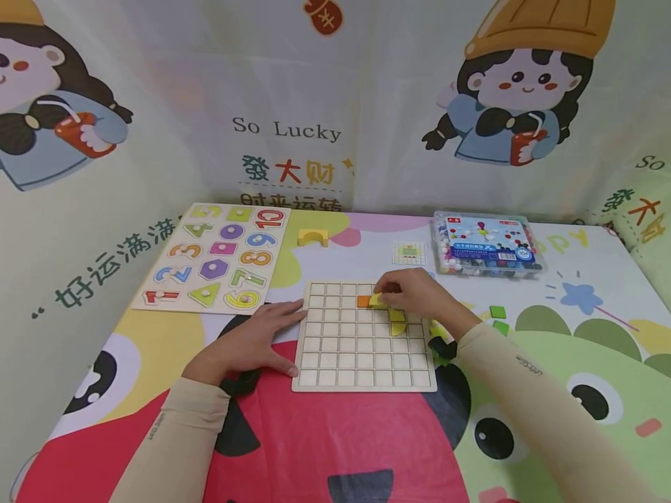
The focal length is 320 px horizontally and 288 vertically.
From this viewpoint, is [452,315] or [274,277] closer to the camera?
[452,315]

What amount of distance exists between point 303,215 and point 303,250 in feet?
0.38

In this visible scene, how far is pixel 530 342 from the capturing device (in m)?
0.53

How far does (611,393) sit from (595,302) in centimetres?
18.8

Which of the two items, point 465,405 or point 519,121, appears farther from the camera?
point 519,121

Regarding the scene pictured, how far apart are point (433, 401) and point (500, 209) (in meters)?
0.53

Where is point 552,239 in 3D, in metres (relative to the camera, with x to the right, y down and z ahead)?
(0.485, -0.029, 0.681)

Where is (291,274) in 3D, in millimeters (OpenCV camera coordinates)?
(-84, 50, 638)

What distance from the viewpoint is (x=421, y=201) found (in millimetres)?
765

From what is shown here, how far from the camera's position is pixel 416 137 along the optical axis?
63.0cm

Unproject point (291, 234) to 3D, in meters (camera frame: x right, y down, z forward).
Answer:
(-0.093, -0.039, 0.701)

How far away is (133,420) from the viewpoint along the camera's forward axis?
46.3 cm

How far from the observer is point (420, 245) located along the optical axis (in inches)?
26.97

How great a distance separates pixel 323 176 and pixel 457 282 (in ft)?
1.27

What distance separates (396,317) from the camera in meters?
0.57

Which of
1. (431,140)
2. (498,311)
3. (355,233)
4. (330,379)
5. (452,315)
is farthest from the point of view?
(355,233)

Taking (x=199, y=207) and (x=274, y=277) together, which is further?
(x=199, y=207)

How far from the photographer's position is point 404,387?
0.49 meters

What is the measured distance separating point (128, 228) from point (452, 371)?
75.2cm

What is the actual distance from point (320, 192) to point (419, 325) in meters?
0.41

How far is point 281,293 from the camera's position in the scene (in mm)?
605

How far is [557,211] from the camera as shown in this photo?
731mm

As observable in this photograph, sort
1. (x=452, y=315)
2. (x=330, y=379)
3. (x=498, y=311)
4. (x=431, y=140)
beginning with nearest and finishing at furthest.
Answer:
(x=452, y=315) → (x=330, y=379) → (x=498, y=311) → (x=431, y=140)
